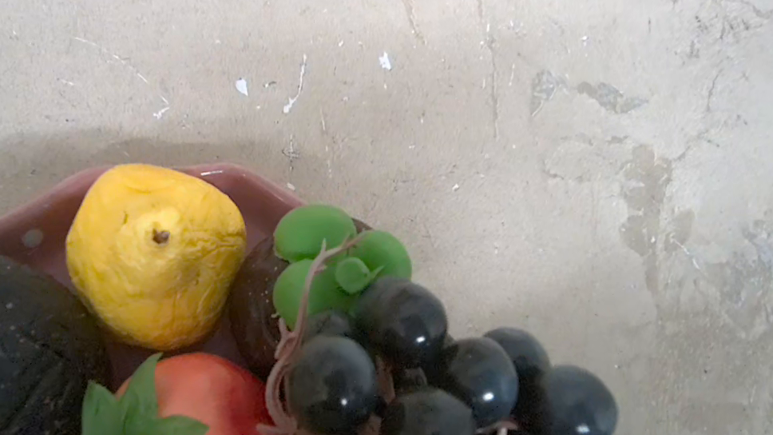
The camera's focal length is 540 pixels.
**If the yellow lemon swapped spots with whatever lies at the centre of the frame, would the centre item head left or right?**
Left

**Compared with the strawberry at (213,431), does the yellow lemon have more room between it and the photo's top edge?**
No

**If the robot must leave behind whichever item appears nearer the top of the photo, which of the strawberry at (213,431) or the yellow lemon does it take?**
The strawberry

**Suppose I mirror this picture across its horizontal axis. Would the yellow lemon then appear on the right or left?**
Left

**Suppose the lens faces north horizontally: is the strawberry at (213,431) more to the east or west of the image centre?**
West

